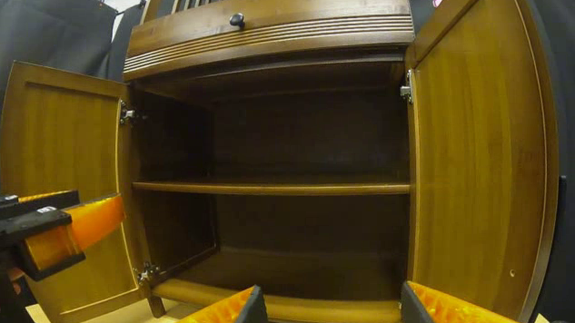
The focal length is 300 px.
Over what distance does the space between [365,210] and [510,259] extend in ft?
2.182

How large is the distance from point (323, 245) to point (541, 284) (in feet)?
2.432

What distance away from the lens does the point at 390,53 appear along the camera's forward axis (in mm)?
402

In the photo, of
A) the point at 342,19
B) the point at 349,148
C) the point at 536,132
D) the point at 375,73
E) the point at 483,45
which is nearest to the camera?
the point at 536,132

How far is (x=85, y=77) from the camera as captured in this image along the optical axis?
435mm

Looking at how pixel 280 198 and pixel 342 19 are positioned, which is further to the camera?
pixel 280 198

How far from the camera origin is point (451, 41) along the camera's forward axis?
21.7 centimetres

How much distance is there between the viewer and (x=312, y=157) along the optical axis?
815mm

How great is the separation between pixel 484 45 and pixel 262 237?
82.9 centimetres

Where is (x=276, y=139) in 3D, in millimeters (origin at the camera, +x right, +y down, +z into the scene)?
(-32, -73, 845)

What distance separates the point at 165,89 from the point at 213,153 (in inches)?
12.74

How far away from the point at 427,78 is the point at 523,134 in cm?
21.3

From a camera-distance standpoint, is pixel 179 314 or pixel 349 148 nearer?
pixel 179 314

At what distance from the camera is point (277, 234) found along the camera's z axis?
33.83 inches

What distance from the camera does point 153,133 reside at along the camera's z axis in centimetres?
63.6

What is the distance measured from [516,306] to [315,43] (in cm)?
44.6

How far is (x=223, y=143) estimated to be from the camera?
889mm

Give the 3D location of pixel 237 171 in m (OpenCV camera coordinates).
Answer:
(-0.153, 0.033, 0.875)

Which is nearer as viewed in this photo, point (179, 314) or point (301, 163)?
point (179, 314)

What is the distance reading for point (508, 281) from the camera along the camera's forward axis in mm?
129

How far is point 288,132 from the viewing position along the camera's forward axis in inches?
32.90

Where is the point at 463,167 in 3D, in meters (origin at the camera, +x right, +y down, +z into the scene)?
(0.153, 0.007, 0.220)

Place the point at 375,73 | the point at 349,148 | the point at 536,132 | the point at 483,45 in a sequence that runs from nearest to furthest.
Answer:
the point at 536,132
the point at 483,45
the point at 375,73
the point at 349,148
